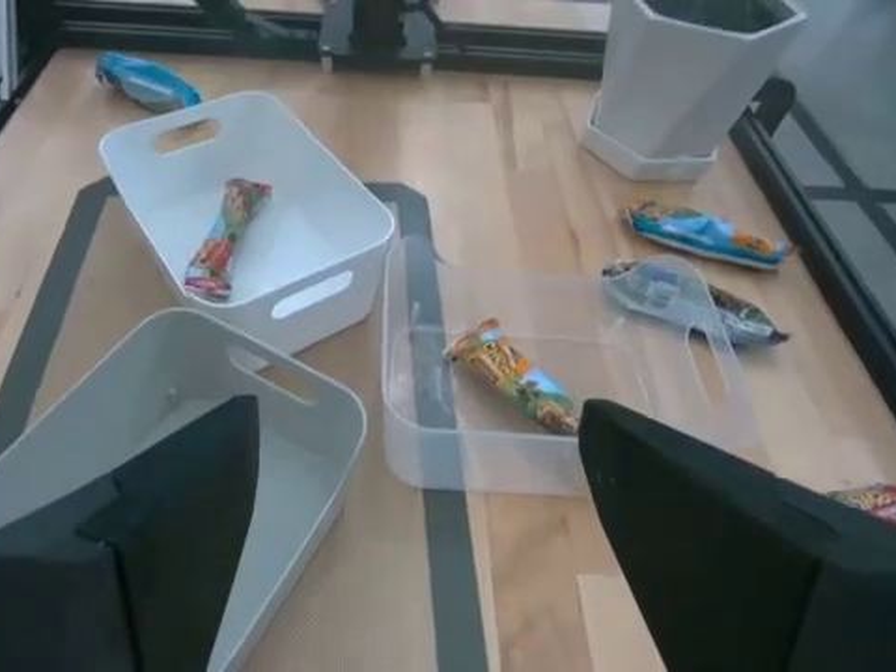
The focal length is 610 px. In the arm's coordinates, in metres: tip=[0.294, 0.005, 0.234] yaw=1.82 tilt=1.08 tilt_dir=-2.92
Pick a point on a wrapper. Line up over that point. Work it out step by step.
Wrapper: pixel (482, 348)
Spot straight below the gripper: below the picture
Error right in the picture ≈ 0.079 m
Error up in the picture ≈ 0.200 m
Picture right, in the arm's axes = (cos(yaw), sin(yaw)) = (cos(1.82), sin(1.82)) = (-0.247, 0.969)
Picture up, in the arm's axes = (-sin(yaw), cos(yaw)) = (-0.969, -0.247)
Move = error right × picture right + error up × picture up = 0.079 × (-0.247, 0.969) + 0.200 × (-0.969, -0.247) = (-0.213, 0.027) m
Goal = tip + move = (0.294, 0.005) + (-0.213, 0.027) = (0.081, 0.032) m
Distance to move = √((-0.213)² + 0.027²) = 0.215 m
Lined up before moving (within 0.02 m)? 0.215 ≥ 0.02, so no
